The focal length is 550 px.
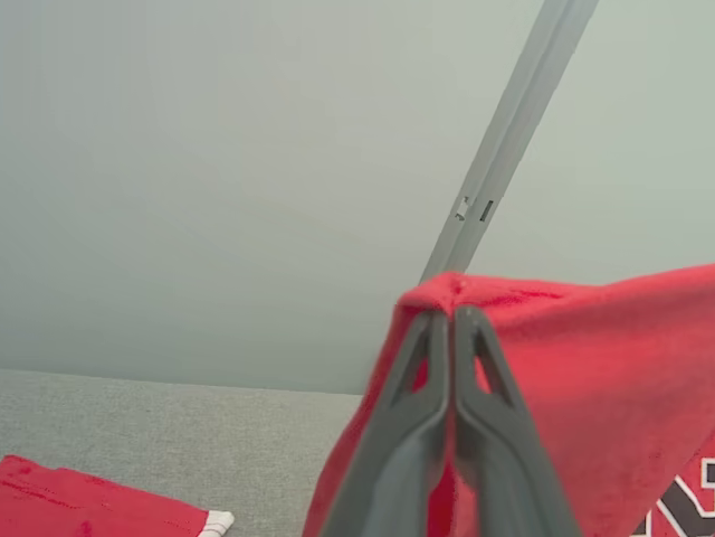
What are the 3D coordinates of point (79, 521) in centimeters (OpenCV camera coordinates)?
(-16.8, 15.5, 34.4)

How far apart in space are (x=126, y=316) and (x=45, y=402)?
0.330m

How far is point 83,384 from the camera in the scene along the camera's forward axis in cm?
47.5

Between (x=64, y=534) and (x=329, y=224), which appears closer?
(x=64, y=534)

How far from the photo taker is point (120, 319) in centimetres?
76.6

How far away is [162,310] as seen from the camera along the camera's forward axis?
2.533 feet

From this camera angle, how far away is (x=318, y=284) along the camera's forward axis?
79.5cm

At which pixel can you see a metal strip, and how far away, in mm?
[527,77], 693 mm

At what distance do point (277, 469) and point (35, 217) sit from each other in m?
0.447

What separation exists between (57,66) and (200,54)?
0.141m

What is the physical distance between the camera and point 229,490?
0.406 meters

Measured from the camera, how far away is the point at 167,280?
748mm

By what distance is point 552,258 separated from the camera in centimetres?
86.0

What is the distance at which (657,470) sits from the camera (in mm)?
140

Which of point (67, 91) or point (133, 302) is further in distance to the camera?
point (133, 302)

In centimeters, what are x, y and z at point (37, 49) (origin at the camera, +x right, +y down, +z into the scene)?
(-31.7, -21.8, 58.9)

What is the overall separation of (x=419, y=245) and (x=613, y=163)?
32.3cm

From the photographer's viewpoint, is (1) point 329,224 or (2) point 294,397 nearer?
(2) point 294,397
